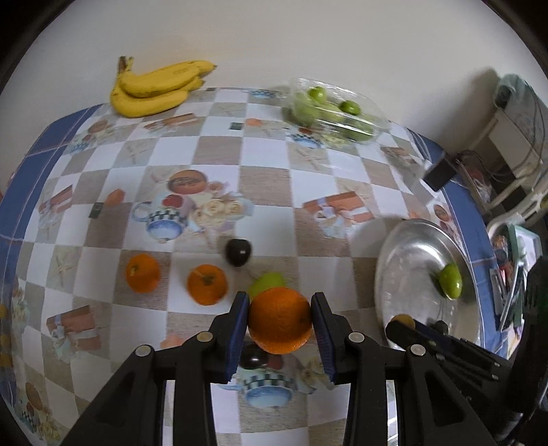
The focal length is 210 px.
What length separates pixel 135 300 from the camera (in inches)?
6.66

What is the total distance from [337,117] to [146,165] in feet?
0.967

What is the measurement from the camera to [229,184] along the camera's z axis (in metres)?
0.245

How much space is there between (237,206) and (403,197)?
0.268 metres

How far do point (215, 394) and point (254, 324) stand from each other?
4.39 inches

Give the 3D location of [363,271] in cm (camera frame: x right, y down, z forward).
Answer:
(10.0, 3.5, 23.0)

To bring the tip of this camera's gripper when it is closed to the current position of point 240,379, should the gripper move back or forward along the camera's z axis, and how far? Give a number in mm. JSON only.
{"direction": "forward", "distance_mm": 28}

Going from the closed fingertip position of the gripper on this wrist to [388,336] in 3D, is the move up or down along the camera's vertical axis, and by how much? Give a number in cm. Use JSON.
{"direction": "down", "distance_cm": 4.6}

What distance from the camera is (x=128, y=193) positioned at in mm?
213

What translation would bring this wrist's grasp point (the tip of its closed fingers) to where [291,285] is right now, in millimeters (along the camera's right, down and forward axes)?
(14, 10, 77)

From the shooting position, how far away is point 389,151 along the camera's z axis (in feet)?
1.160

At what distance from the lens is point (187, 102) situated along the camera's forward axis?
0.315 m

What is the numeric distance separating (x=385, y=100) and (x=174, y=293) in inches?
22.55

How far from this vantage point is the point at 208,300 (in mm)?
165

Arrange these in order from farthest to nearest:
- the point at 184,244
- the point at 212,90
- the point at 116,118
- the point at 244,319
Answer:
1. the point at 212,90
2. the point at 116,118
3. the point at 184,244
4. the point at 244,319

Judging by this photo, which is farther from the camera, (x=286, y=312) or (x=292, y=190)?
(x=292, y=190)

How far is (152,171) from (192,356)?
0.830 feet

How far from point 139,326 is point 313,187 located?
0.257 m

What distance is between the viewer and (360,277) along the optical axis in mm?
226

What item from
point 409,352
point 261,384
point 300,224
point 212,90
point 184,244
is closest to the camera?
point 409,352

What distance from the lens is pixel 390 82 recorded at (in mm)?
336

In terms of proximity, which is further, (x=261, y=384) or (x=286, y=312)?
(x=261, y=384)

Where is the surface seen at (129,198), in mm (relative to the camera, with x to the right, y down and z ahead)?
(-185, -54, 211)

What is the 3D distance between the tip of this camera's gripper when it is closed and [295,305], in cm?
2.3

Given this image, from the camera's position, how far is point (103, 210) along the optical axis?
0.648 feet

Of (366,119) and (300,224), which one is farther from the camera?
(366,119)

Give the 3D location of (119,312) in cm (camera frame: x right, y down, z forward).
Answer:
(-15.9, 7.1, 15.9)
